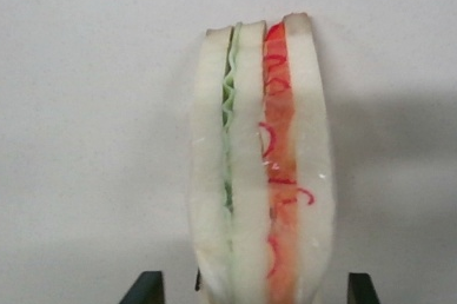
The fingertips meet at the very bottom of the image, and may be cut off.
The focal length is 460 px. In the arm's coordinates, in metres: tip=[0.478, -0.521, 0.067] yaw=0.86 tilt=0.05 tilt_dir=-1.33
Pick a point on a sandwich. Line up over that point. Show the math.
Sandwich: at (259, 210)
Where the gripper would land: (257, 290)
Gap right in the picture ≈ 0.003 m
Gap up in the picture ≈ 0.034 m
Picture right, in the arm's axes = (cos(yaw), sin(yaw)) = (cos(0.86), sin(0.86)) = (0.652, 0.758)
Picture up, in the arm's axes = (-sin(yaw), cos(yaw)) = (-0.758, 0.652)
Move = gap right × picture right + gap up × picture up = 0.003 × (0.652, 0.758) + 0.034 × (-0.758, 0.652) = (-0.024, 0.024) m
New position = tip + move = (0.478, -0.521) + (-0.024, 0.024) = (0.454, -0.497) m
Length of the move = √((-0.024)² + 0.024²) = 0.034 m
Lined up already (within 0.02 m)? 0.034 ≥ 0.02, so no
